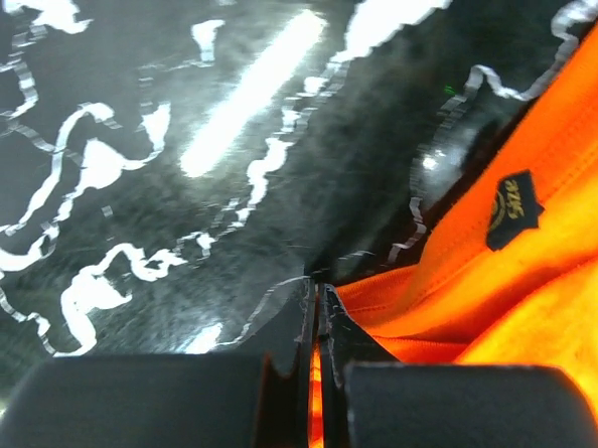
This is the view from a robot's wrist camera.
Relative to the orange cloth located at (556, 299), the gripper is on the left.
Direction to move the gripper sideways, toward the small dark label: right.
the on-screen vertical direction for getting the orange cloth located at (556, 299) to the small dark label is up
